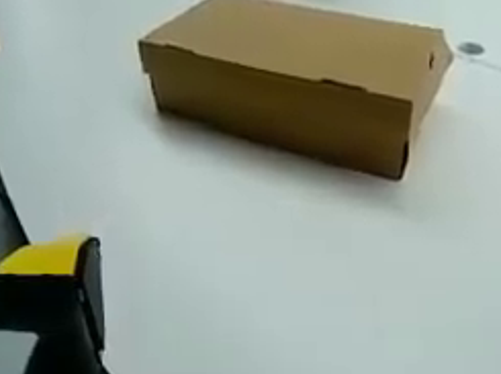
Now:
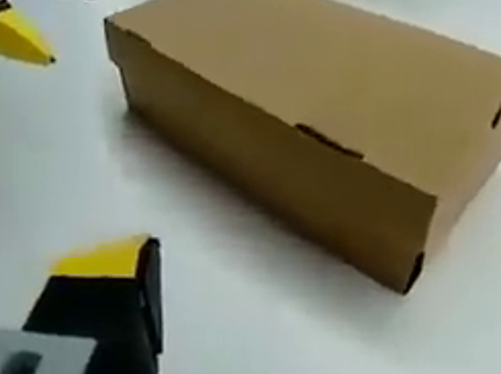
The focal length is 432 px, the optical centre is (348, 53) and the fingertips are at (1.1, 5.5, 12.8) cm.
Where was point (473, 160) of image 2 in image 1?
[425, 84]
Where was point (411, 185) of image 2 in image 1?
[396, 98]
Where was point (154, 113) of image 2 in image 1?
[181, 104]
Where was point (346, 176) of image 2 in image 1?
[351, 107]
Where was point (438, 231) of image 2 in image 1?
[412, 129]
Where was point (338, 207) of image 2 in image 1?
[347, 128]
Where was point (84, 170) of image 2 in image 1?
[142, 154]
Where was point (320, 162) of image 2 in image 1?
[329, 102]
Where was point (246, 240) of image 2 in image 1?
[278, 169]
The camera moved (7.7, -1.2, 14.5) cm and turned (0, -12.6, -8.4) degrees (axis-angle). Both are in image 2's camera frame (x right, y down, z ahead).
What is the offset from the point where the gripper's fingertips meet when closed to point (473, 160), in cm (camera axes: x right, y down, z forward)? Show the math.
In image 1: (425, 84)
Lens distortion: too large to triangulate
Depth: about 20.7 cm
Right of the camera: about 6.3 cm
Down from the camera: about 5.4 cm
Offset = (right, down, depth) - fingertips = (6.3, 5.4, 20.7) - (1.1, 5.5, 12.8) = (5.2, -0.1, 7.9) cm
If I closed now, would that point be between the fingertips? no
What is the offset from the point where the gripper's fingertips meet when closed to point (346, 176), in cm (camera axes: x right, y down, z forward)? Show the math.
In image 1: (351, 107)
Lens distortion: small
With the camera's turn undone = (351, 107) rotated by (0, 12.6, 8.4) degrees = (439, 115)
Parallax in x = 439 - 346 = 93 px
Pixels from centre = 439 - 348 = 91 px
Depth = (focal length * move right - pixels from centre * move ahead) / parallax = (432 * 7.7 - 91 * 14.5) / 93 = (3326.4 - 1319.5) / 93 = 2006.9 / 93 = 21.6 cm
Right of the camera = (x - centre x) * depth / focal length = (346 - 348) * 21.6 / 432 = -0.1 cm
Down from the camera = (y - centre y) * depth / focal length = (176 - 53) * 21.6 / 432 = 6.2 cm
Offset = (right, down, depth) - fingertips = (-0.1, 6.2, 21.6) - (1.1, 5.5, 12.8) = (-1.2, 0.7, 8.8) cm
If I closed now, would that point be between the fingertips? no
